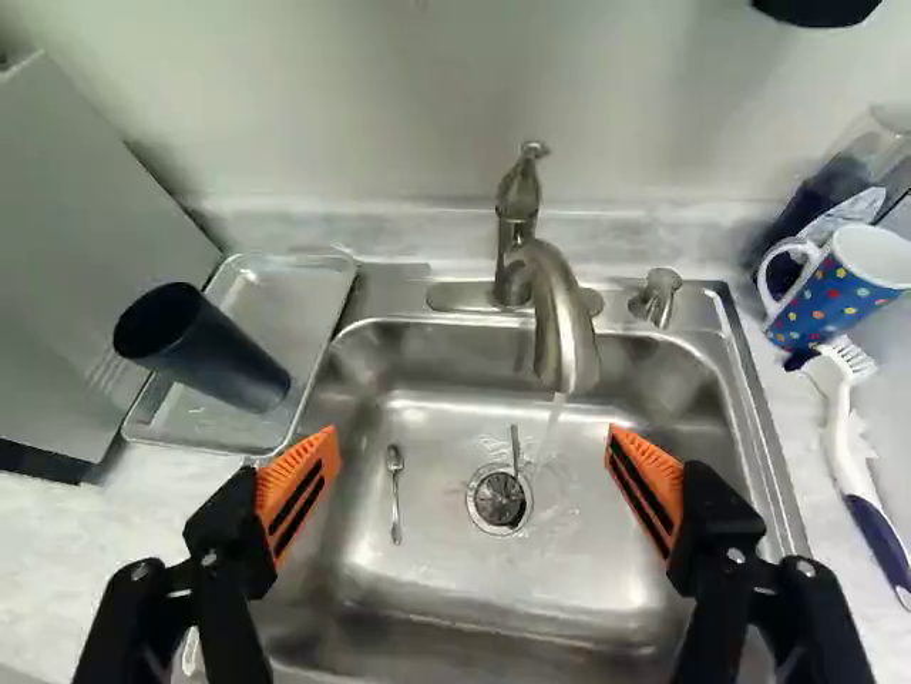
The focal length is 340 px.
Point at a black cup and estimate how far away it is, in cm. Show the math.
Position in the image: (194, 328)
Edge pixels: (189, 385), (223, 312)
Size in the image = sqrt((223 - 189)**2 + (385 - 312)**2) = 81 px
True size ~ 8.1 cm
Depth = focal length * true size / size in the image = 340 * 8.1 / 81 = 34.0 cm
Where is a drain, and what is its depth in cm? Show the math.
Position in the image: (498, 498)
Edge pixels: (467, 499), (530, 499)
Size in the image = 530 - 467 = 63 px
True size ~ 10.5 cm
Depth = focal length * true size / size in the image = 340 * 10.5 / 63 = 56.7 cm
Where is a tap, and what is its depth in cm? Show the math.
Position in the image: (652, 302)
Edge pixels: (645, 319), (670, 270)
Size in the image = sqrt((670 - 645)**2 + (319 - 270)**2) = 55 px
True size ~ 7.1 cm
Depth = focal length * true size / size in the image = 340 * 7.1 / 55 = 43.9 cm
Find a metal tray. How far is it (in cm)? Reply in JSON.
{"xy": [286, 298], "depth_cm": 54.8}
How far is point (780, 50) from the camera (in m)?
0.310
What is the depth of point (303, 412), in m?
0.428
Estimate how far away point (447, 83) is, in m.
0.372
